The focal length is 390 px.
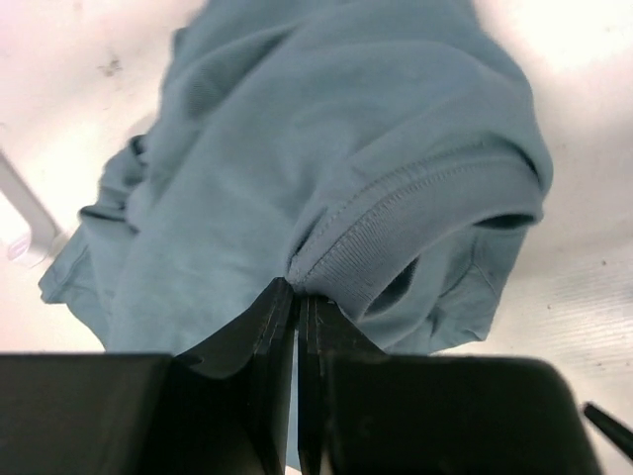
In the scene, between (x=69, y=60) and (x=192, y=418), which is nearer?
(x=192, y=418)

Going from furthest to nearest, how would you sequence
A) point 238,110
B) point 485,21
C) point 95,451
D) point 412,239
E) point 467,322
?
point 467,322 > point 485,21 > point 238,110 > point 412,239 > point 95,451

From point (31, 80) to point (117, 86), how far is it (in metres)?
0.064

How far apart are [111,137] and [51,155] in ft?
0.179

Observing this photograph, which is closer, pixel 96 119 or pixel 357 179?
pixel 357 179

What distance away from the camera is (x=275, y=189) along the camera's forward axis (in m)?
0.165

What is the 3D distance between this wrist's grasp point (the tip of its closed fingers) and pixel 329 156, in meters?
0.053

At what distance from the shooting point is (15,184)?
283mm

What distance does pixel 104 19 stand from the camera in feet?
0.743

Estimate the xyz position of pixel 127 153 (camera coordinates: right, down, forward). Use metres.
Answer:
(-0.107, -0.052, 0.221)

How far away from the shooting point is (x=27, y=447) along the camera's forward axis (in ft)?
0.095

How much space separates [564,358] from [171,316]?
246 millimetres

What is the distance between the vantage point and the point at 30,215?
0.283m

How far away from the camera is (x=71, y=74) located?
0.245m

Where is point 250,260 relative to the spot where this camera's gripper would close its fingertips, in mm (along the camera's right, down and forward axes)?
(-23, -9, 27)

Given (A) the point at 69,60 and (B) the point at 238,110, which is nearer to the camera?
(B) the point at 238,110

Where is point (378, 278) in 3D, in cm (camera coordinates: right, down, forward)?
(2.2, 1.1, 12.8)

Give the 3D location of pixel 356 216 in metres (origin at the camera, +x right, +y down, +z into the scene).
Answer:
(0.014, -0.009, 0.121)

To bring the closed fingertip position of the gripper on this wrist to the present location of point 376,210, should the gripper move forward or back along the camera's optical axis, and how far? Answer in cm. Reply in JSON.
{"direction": "back", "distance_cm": 2.7}

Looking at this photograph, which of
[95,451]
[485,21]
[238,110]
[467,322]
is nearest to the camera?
[95,451]

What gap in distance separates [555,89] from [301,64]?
130 millimetres

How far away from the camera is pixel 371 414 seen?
32 mm

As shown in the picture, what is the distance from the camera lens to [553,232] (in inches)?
8.67

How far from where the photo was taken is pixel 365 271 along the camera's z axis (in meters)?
0.126

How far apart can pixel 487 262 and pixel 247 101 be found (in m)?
0.152

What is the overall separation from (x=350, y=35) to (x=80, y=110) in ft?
0.631

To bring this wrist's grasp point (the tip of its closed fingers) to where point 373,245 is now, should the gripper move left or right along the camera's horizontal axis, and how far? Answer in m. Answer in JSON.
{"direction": "right", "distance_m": 0.025}
